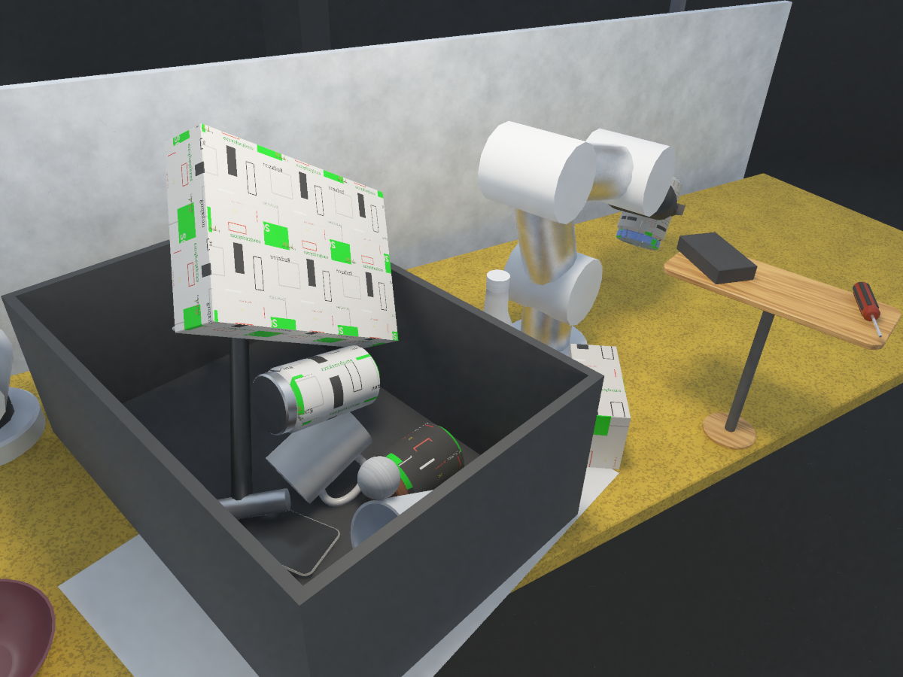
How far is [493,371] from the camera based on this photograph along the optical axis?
0.884m

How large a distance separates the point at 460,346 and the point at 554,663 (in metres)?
0.951

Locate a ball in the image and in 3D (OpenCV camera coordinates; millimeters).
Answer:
[378,478], at (-70, 135, 695)

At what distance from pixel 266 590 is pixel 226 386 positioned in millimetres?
552

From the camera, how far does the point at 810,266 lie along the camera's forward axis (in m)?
1.452

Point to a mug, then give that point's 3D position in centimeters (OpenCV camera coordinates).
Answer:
(321, 456), at (-15.4, 14.0, 85.0)

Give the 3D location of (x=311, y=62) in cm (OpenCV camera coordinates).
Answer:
(-22.6, -44.5, 115.3)

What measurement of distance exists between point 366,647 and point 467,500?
0.156m

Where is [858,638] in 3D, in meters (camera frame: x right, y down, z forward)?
(0.912, 0.671, 1.606)

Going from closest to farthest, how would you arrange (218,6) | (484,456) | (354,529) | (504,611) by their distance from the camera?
1. (484,456)
2. (354,529)
3. (504,611)
4. (218,6)

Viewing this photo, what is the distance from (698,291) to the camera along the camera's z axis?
1.358m

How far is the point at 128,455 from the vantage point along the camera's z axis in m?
0.728

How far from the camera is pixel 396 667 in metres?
0.700

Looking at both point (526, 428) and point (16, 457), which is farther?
point (16, 457)

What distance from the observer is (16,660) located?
71.7cm

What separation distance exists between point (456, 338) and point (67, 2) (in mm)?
4373

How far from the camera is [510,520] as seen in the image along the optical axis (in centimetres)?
75.3

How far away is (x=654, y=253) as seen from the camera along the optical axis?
148.0 cm

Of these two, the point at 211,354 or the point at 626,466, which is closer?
the point at 626,466
